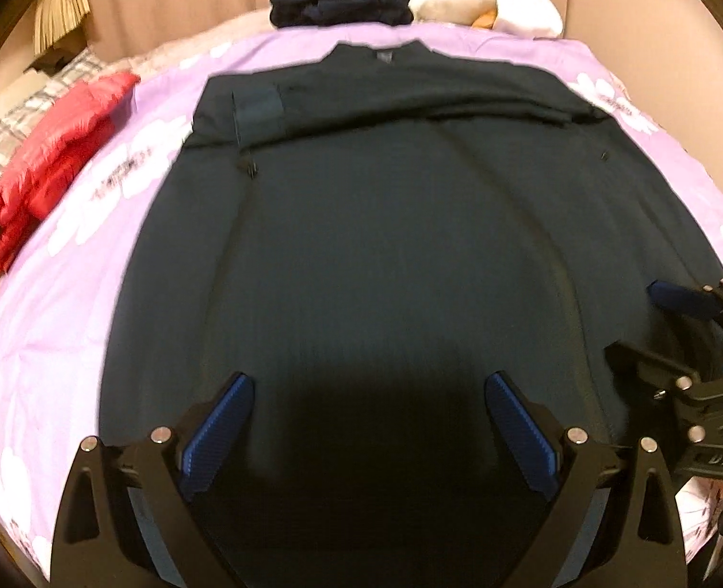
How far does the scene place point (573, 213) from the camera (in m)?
0.147

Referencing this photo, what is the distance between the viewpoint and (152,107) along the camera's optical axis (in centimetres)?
40.4

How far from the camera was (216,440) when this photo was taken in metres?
0.076

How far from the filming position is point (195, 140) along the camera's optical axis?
0.242 m

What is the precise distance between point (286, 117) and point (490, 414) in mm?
256

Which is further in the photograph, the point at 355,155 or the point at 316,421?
the point at 355,155

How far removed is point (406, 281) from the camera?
0.130 metres

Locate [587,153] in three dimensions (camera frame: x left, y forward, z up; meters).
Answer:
(-0.218, 0.197, 0.135)

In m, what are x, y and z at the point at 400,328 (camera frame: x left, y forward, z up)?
(-0.016, 0.119, -0.014)

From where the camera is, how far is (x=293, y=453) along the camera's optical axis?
0.095 meters

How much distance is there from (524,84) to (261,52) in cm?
47.4

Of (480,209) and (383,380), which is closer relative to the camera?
(383,380)

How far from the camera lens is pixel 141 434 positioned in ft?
0.311

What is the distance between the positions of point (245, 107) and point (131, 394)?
0.254 meters

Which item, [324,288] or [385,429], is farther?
[324,288]

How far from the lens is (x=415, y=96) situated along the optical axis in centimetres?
22.3

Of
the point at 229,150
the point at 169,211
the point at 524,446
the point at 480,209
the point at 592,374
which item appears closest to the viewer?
the point at 524,446

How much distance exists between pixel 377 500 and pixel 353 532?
0.015 metres

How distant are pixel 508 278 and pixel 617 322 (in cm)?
6.9

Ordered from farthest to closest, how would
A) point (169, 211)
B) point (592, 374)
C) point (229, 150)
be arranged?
point (229, 150), point (169, 211), point (592, 374)

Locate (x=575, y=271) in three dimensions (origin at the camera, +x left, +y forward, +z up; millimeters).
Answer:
(-111, 123, 11)

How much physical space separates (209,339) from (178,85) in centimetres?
61.0

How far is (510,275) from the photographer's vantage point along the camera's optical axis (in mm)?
124
